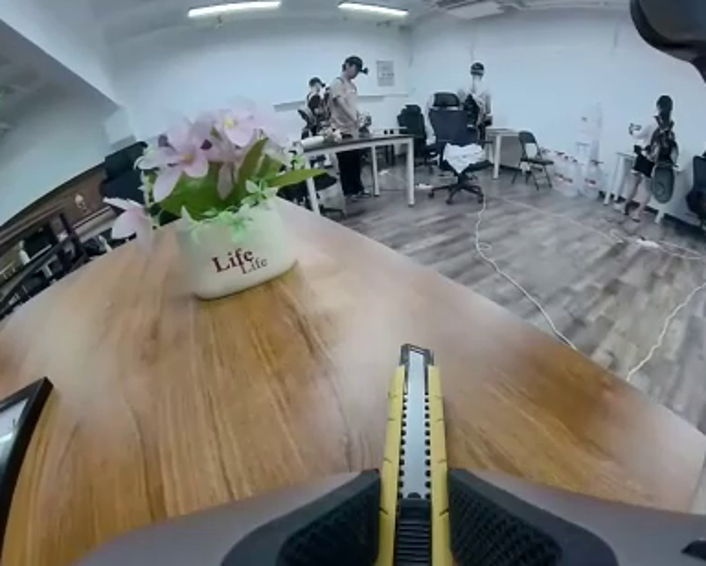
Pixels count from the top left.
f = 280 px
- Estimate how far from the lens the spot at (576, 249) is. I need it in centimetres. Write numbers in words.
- One hundred eighty-nine centimetres
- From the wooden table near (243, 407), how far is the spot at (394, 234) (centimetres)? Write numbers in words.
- Two hundred thirty-nine centimetres
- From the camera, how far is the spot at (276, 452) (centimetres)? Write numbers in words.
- Thirteen centimetres
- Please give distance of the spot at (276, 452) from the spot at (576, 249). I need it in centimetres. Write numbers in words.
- Two hundred sixty centimetres
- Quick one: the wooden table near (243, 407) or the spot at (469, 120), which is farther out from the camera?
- The spot at (469, 120)
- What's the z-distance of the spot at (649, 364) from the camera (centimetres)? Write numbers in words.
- Eighty-three centimetres
